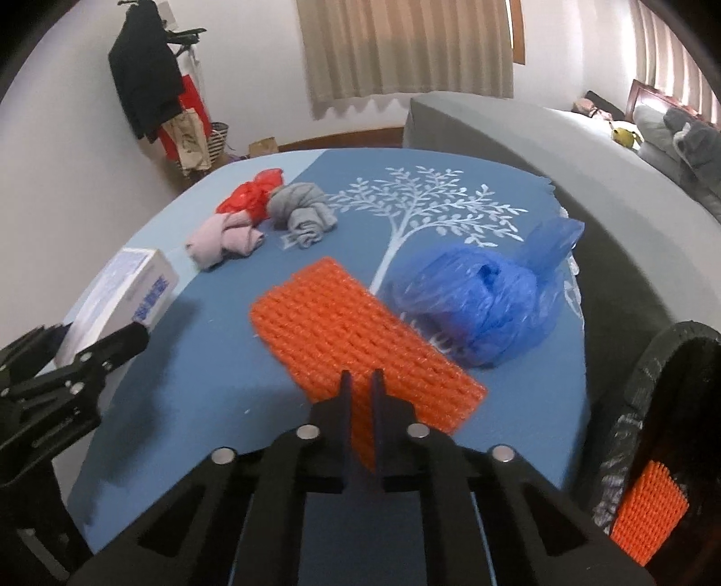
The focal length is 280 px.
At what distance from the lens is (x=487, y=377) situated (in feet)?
0.431

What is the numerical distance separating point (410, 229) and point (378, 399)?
16.2 centimetres

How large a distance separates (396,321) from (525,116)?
3.976 ft

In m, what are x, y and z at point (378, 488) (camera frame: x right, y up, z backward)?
(0.008, -0.080, -0.104)

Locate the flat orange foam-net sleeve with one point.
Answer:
(360,352)

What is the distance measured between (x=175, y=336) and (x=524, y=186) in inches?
15.10

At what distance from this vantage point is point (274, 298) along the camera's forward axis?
0.174 meters

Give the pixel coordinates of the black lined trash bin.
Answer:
(631, 405)

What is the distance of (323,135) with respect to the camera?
1820 millimetres

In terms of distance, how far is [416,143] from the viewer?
1336 mm

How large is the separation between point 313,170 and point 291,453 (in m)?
0.361

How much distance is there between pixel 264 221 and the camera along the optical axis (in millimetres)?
268

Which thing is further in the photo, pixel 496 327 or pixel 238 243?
pixel 238 243

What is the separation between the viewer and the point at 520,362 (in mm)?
133

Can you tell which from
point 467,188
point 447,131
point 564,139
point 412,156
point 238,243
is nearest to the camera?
point 238,243

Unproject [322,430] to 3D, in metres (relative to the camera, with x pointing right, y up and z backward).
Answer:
(-0.012, -0.038, -0.080)

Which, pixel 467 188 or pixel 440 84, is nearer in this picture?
pixel 467 188

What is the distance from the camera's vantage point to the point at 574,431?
10.1 centimetres

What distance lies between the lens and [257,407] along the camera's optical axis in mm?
137

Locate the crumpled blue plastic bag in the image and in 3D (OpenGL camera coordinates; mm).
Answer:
(477, 307), at (52, 0, -116)
